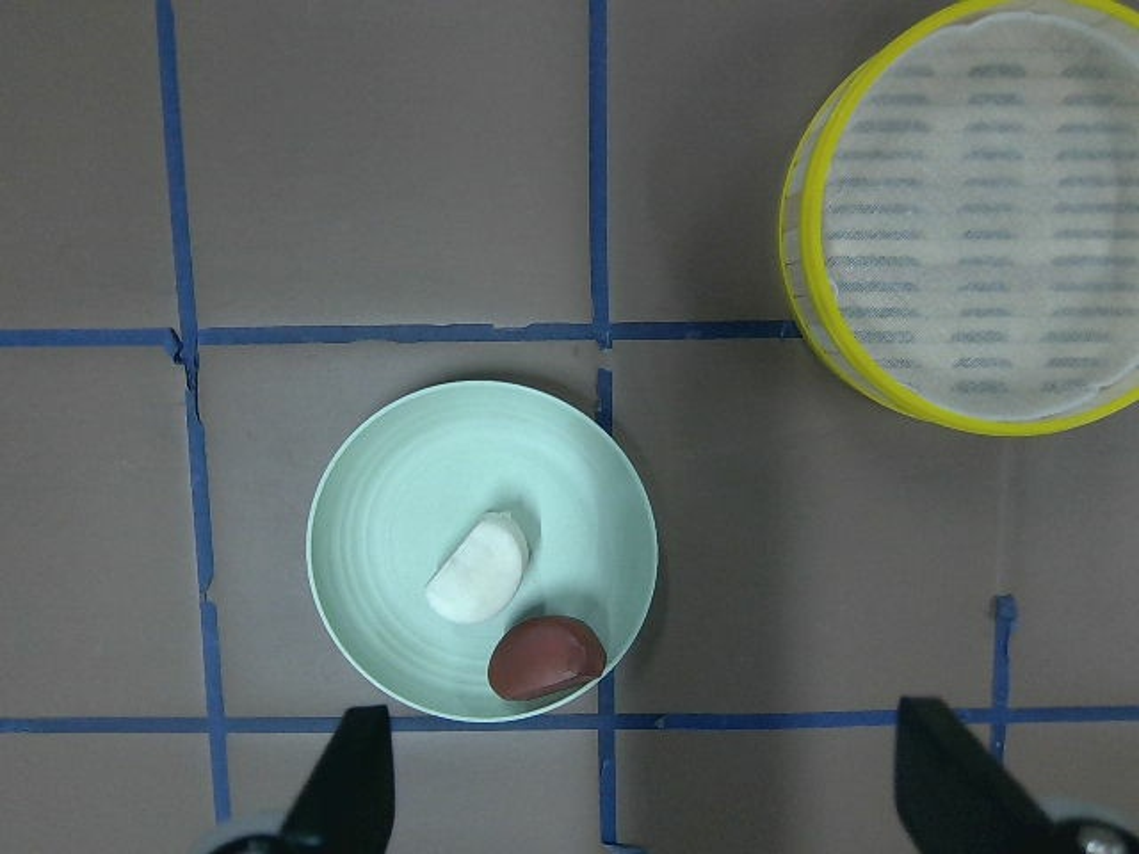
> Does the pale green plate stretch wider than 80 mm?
Yes
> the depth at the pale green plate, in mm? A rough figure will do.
About 485 mm
